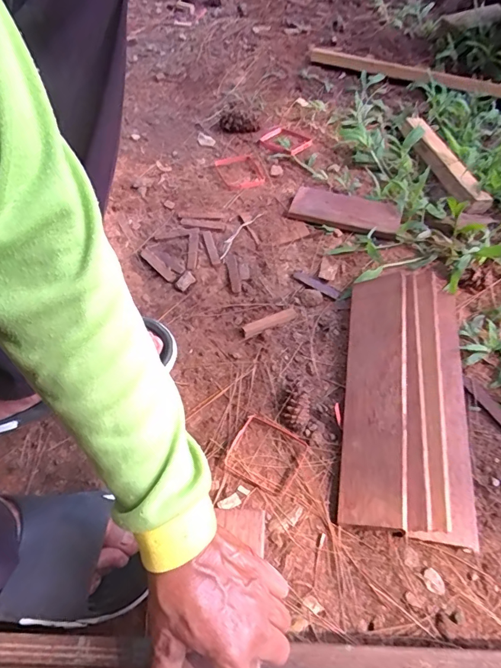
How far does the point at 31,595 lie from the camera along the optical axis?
0.349 metres

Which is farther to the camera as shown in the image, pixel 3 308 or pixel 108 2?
pixel 108 2

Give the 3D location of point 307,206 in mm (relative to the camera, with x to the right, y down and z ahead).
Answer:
(85, -190, 661)

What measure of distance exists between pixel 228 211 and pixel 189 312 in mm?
196

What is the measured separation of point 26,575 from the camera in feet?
1.135

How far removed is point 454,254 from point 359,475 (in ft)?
1.134

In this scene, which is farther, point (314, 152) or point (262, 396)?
point (314, 152)

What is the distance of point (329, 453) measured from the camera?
1.528 feet

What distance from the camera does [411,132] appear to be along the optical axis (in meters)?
0.739

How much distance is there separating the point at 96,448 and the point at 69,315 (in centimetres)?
8.4

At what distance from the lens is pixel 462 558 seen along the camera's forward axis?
1.338 feet

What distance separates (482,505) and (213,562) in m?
0.298

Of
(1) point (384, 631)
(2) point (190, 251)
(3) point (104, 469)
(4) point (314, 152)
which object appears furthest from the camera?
(4) point (314, 152)

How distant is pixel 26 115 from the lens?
0.210 meters

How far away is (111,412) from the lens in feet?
0.816

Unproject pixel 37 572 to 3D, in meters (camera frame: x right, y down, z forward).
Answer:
(-0.178, 0.200, 0.349)

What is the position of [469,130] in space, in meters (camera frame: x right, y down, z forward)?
(0.373, -0.346, 0.766)

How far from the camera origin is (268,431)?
47.0cm

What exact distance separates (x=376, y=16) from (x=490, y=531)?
46.33 inches

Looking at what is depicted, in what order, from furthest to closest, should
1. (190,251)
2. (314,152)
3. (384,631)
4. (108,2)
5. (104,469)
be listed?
(314,152) > (190,251) > (384,631) > (108,2) > (104,469)

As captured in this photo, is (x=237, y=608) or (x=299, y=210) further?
(x=299, y=210)

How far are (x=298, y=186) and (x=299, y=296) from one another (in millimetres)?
225

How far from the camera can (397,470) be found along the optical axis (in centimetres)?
41.6
